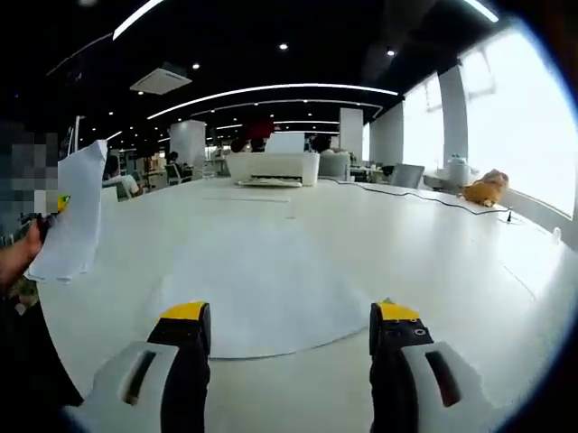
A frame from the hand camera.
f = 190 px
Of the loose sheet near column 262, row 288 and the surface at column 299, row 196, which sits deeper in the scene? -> Between the loose sheet near column 262, row 288 and the surface at column 299, row 196, the object deeper in the scene is the surface at column 299, row 196.
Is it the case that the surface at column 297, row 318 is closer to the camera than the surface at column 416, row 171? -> Yes.
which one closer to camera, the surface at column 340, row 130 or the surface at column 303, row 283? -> Weighing the surface at column 340, row 130 against the surface at column 303, row 283 for camera distance, the nearer is the surface at column 303, row 283.
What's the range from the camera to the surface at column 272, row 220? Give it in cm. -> The depth of the surface at column 272, row 220 is 37.7 cm.
